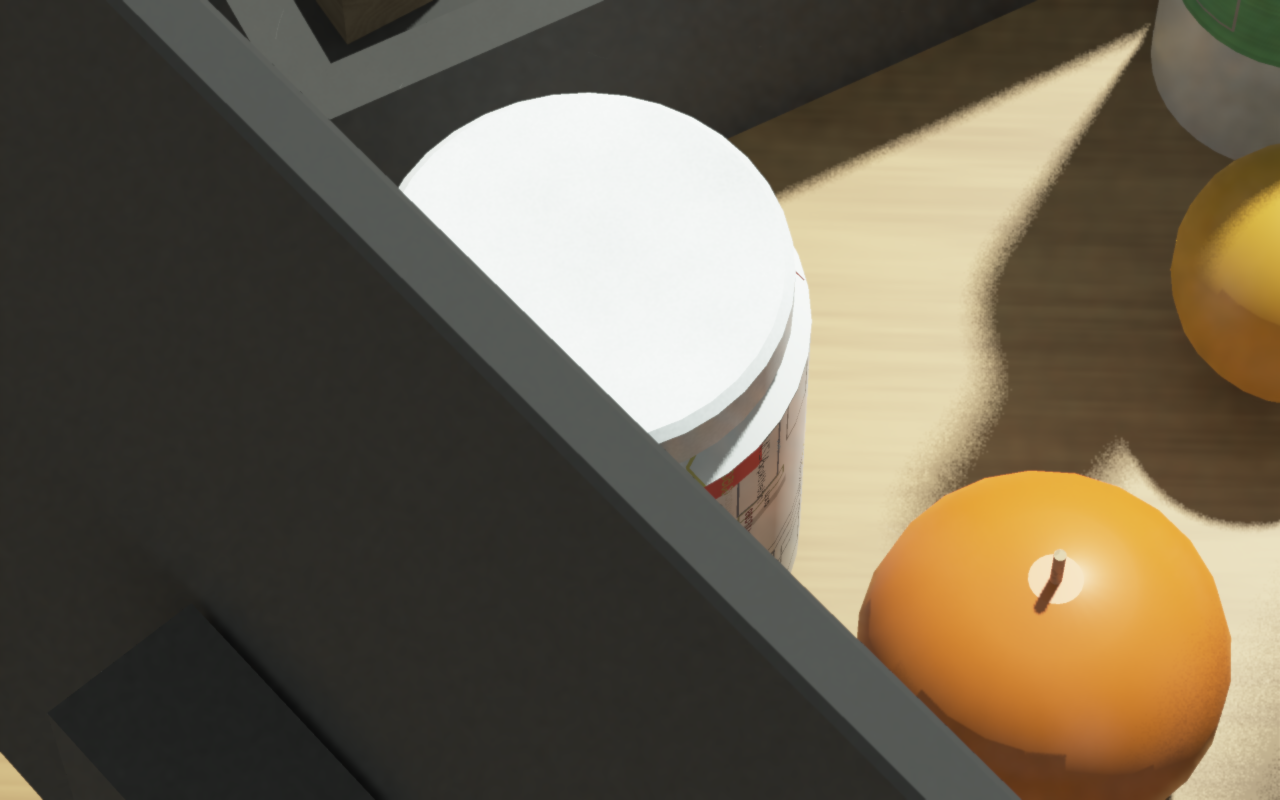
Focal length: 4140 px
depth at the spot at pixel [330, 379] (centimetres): 45.5
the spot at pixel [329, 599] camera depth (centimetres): 51.5
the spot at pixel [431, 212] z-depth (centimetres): 80.1
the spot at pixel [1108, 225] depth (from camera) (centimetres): 92.8
